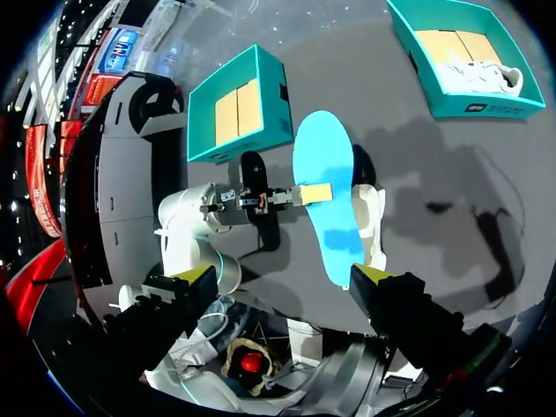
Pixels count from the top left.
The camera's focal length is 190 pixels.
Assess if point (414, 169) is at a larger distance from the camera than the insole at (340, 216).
yes
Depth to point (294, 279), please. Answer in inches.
approximately 22.8 inches
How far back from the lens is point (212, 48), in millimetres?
approximately 1854 millimetres
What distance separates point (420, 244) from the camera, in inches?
approximately 13.9 inches
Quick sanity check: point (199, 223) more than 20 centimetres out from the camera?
yes
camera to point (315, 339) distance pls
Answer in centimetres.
approximately 81.8 centimetres
